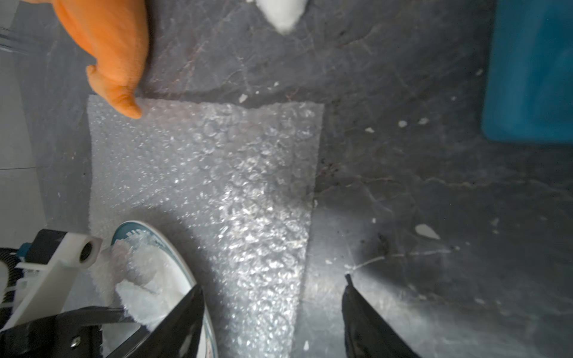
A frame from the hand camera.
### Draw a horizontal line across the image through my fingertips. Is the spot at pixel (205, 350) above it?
no

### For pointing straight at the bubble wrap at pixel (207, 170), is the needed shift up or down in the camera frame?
up

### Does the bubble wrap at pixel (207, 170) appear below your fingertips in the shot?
no

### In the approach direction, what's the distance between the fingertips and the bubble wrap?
8.4 cm

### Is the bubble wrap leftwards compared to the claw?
yes

